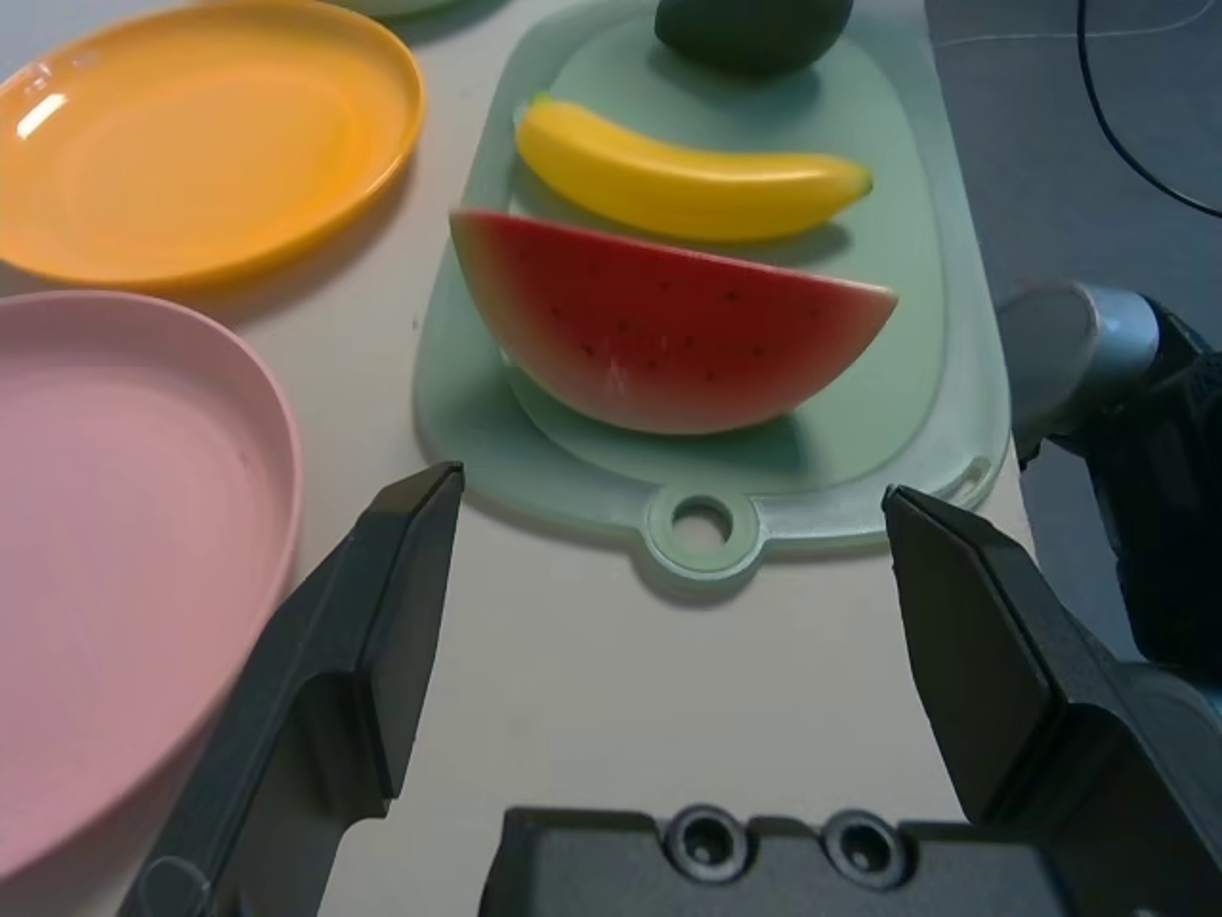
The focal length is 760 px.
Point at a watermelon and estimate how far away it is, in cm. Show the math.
Position in the image: (669, 325)
Endpoints: (477, 302), (838, 375)
Size in the image = √((838 − 477)² + (375 − 302)²) = 368 px
True size ≈ 10.2 cm
Depth = focal length × true size ÷ size in the image = 760 × 10.2 ÷ 368 = 21.1 cm
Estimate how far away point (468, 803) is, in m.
0.183
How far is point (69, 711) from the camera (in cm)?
19.4
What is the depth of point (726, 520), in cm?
21.7
